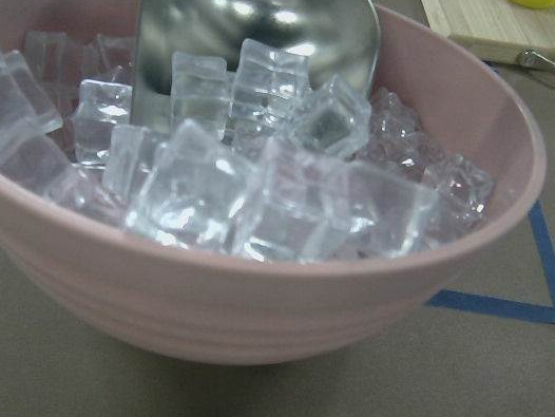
How far from the camera would you say the surface at 194,311 is?
11.1 centimetres.
How far from the camera would you say the surface at 352,152 is?
19.8 centimetres.
How far from the camera would you say the surface at 10,62 is?
16.4 centimetres.
